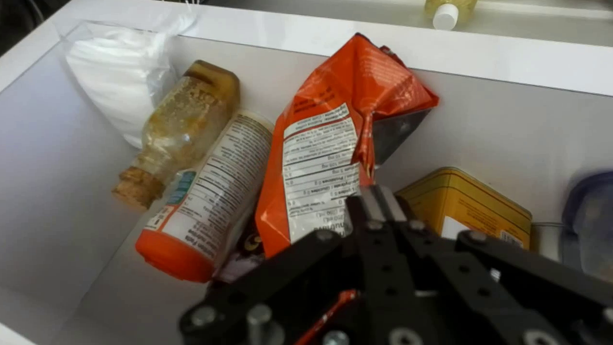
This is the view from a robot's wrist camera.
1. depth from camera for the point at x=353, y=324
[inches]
3.4
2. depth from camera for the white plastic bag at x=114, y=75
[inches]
11.2
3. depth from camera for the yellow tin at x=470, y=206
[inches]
9.9
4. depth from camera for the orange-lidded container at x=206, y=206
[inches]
10.5
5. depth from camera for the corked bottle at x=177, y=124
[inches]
10.0
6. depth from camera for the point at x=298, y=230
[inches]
7.5
